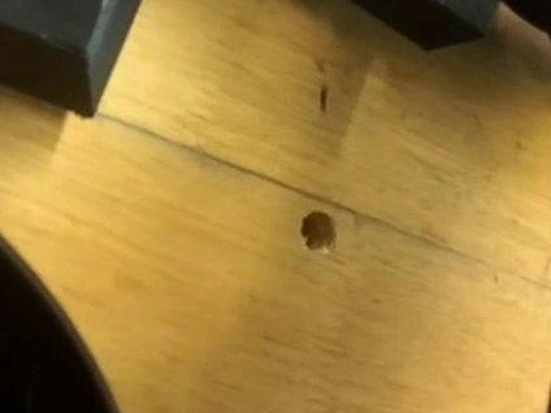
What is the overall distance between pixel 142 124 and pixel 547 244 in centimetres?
13.2

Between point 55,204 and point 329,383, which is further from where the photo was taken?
point 329,383

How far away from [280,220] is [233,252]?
0.015 meters

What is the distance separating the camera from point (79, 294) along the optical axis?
204 mm

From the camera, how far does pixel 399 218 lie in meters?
0.256

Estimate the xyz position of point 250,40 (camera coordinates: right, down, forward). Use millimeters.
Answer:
(-7, -39, 231)

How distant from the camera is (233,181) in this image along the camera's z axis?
8.95 inches

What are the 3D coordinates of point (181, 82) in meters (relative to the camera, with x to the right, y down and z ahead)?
(-0.022, -0.028, 0.220)

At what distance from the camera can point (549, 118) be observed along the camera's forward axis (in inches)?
11.31

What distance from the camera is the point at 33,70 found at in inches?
6.77

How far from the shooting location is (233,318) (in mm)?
226

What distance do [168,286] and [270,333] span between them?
31 millimetres

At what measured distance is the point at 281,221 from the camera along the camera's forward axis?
0.235 metres

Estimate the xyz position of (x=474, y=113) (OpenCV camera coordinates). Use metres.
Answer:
(0.052, -0.025, 0.271)

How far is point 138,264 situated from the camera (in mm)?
212

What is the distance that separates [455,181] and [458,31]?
59 millimetres

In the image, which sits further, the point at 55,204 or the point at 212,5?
the point at 212,5

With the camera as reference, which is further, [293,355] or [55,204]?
[293,355]

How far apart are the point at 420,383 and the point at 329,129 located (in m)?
0.072

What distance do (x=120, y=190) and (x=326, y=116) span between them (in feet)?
0.197

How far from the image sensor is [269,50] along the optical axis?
0.234 meters
